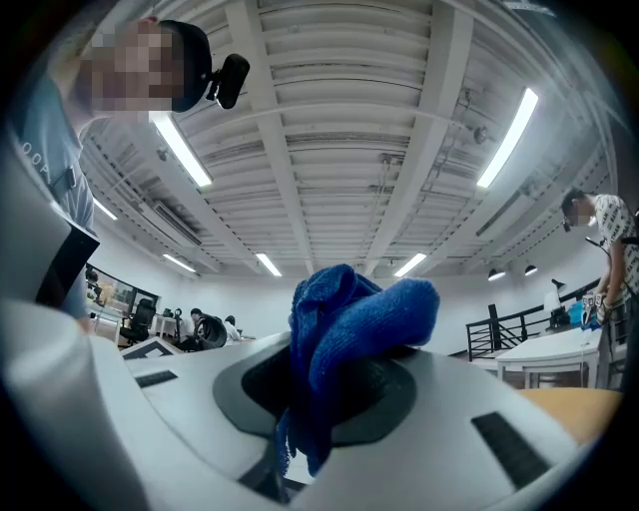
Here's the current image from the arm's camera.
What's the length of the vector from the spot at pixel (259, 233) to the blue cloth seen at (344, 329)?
3.4 m
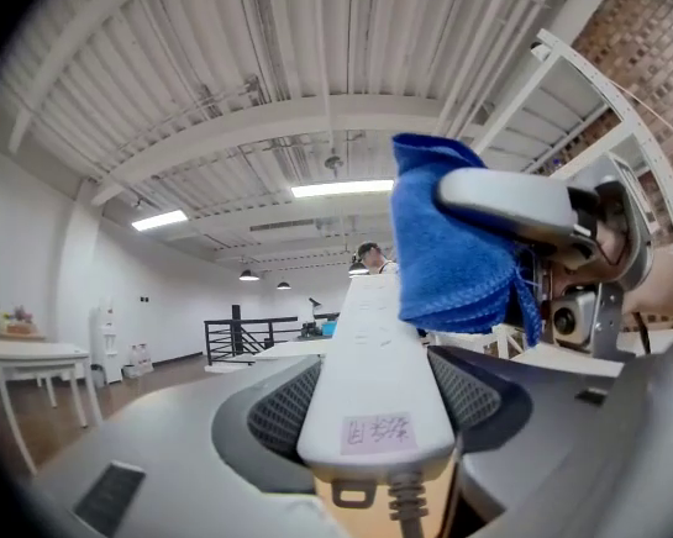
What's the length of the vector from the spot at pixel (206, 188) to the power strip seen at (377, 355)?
3.5 m
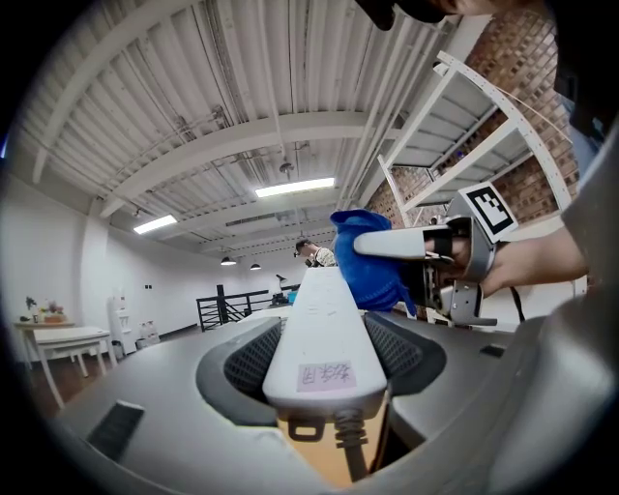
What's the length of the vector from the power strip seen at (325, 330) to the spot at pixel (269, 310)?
1.9 m
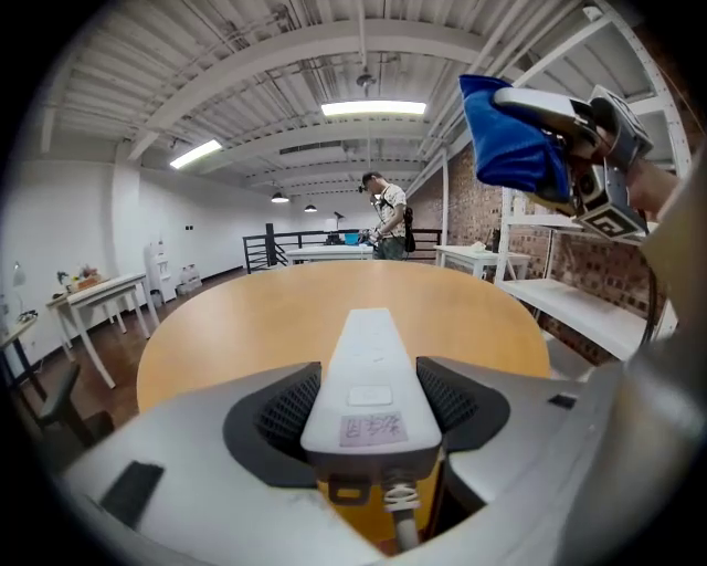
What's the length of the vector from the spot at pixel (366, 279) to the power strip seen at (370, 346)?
0.5 m
